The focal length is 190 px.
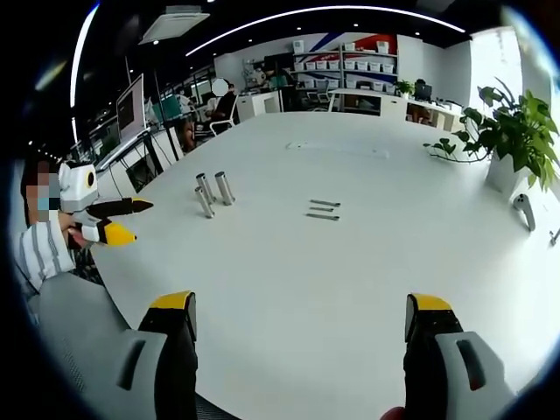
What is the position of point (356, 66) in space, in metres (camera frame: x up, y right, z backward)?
(3.829, 1.681, -3.426)

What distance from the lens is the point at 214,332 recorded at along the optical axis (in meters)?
0.169

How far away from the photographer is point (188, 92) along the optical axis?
355.4 cm

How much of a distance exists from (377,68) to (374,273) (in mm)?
5268

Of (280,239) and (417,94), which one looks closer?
(280,239)

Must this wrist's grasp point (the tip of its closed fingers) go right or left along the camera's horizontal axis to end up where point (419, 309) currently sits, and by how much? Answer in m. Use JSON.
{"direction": "right", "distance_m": 0.050}

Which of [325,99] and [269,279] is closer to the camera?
[269,279]

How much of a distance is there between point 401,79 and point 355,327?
17.768ft

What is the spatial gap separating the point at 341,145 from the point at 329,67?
5.011 metres

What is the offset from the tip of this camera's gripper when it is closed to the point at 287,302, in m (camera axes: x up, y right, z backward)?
(-0.038, -0.008, -0.069)

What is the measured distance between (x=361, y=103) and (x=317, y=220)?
16.097ft

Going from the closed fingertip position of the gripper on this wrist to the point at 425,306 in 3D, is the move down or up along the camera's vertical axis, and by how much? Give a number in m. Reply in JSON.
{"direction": "up", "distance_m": 0.022}

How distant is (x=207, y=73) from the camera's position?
170.39 inches

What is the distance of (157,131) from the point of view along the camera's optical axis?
1655mm

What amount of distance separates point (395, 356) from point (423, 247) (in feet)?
0.532

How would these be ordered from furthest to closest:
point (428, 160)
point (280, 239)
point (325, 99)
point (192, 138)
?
point (325, 99) > point (192, 138) > point (428, 160) > point (280, 239)

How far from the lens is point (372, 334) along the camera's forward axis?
0.495 feet

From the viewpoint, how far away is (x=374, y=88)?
11.907 ft

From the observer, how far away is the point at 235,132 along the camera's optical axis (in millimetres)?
792

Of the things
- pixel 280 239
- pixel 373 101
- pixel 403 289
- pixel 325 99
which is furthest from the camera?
pixel 325 99

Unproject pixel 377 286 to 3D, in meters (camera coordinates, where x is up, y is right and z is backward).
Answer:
(-0.086, 0.103, -0.193)

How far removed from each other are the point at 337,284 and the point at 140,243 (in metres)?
0.381

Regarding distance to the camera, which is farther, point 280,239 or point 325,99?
point 325,99

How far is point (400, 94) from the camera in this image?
2.230m

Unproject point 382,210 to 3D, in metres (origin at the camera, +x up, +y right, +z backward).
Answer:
(0.007, 0.156, -0.290)

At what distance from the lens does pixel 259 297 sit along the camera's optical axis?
0.202m

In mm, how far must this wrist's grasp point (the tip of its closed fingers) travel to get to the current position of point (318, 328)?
75
